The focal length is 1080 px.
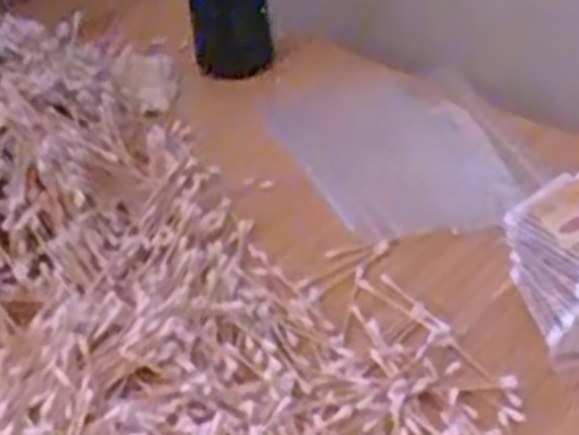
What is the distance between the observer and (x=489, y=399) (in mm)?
569

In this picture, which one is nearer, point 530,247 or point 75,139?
point 530,247

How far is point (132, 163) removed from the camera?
29.08 inches

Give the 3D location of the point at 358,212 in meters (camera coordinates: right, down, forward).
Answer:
(0.045, -0.003, 0.698)

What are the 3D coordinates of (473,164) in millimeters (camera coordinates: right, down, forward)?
(124, -35, 724)

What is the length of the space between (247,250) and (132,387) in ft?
0.43

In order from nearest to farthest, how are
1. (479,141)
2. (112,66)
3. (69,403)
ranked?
(69,403) → (479,141) → (112,66)

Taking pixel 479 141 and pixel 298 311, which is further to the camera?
pixel 479 141

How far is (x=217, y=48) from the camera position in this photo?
2.722 feet

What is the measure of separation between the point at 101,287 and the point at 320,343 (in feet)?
0.46

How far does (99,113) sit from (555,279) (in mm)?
345

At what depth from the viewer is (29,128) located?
695 mm

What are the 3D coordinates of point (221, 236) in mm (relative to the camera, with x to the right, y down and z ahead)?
(-43, 12, 697)

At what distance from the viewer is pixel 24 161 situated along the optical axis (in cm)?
68.5

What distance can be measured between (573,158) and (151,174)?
0.926 ft

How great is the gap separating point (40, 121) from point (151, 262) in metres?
0.13

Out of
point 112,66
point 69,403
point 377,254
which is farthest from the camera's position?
point 112,66

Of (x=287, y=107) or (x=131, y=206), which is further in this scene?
(x=287, y=107)

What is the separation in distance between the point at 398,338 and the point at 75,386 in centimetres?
17.6

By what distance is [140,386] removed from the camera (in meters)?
0.59

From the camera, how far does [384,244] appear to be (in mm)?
665

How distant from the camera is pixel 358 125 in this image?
76.8 cm

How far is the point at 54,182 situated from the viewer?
0.68 meters
